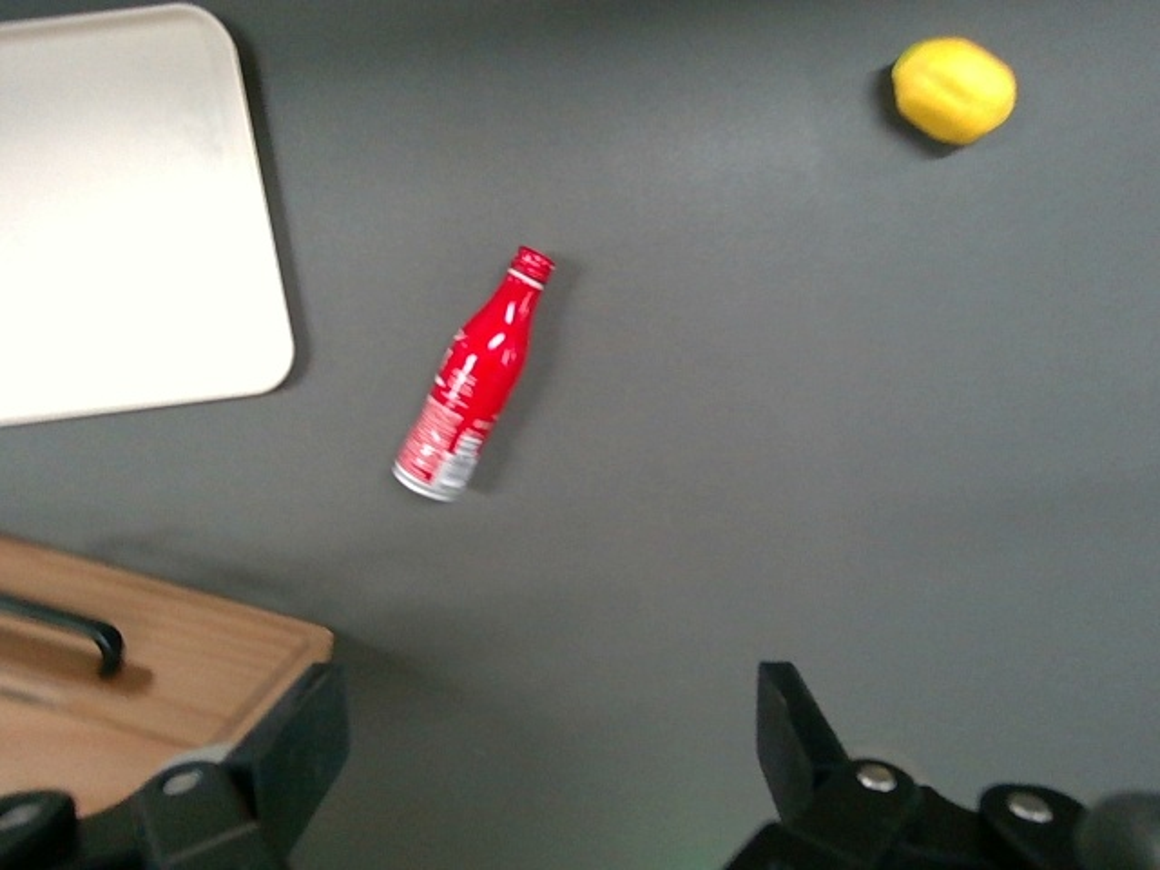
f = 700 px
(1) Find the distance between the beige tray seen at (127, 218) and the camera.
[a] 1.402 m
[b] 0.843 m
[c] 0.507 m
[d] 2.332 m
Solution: [c] 0.507 m
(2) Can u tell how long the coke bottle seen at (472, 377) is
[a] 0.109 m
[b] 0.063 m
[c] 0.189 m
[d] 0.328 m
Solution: [c] 0.189 m
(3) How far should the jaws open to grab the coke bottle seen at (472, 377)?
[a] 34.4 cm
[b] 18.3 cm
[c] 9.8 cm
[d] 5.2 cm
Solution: [d] 5.2 cm
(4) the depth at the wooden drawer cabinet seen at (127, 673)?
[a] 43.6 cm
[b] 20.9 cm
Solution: [a] 43.6 cm
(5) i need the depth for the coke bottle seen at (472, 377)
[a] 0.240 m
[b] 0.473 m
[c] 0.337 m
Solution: [b] 0.473 m
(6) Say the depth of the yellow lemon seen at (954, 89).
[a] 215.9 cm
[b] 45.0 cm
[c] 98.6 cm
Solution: [b] 45.0 cm
